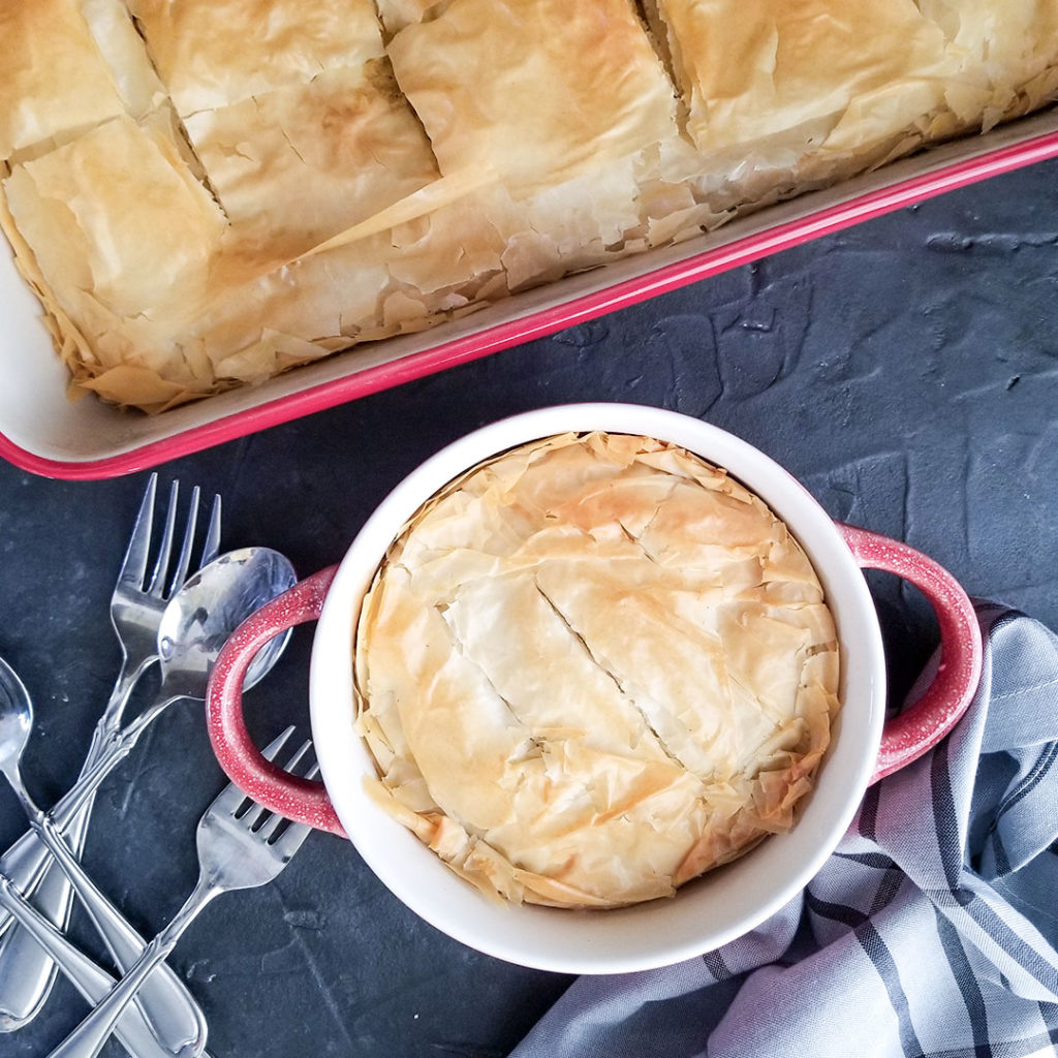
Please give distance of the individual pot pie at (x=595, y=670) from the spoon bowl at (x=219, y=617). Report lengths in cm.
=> 14
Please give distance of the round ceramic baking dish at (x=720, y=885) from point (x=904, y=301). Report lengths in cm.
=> 22
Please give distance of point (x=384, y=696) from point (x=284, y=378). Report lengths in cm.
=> 11
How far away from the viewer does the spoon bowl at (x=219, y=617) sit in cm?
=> 52
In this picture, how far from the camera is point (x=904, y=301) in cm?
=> 53
